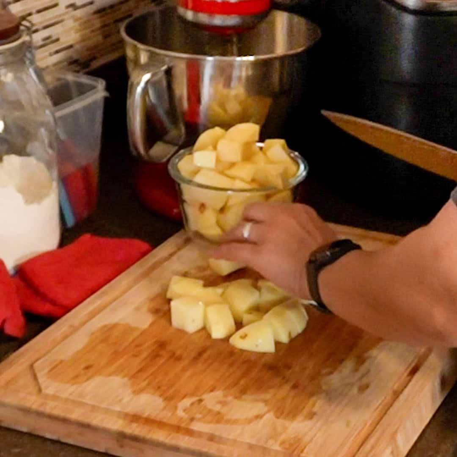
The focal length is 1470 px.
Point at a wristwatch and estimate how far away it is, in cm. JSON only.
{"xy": [323, 262], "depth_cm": 132.0}
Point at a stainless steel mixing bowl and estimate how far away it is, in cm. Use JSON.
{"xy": [210, 77], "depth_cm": 152.0}
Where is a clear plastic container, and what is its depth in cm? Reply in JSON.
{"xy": [77, 140], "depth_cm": 159.6}
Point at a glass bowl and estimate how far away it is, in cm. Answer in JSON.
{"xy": [223, 200], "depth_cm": 149.2}
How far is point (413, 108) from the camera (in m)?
1.527
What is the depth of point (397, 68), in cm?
150.9
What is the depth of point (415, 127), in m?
1.537
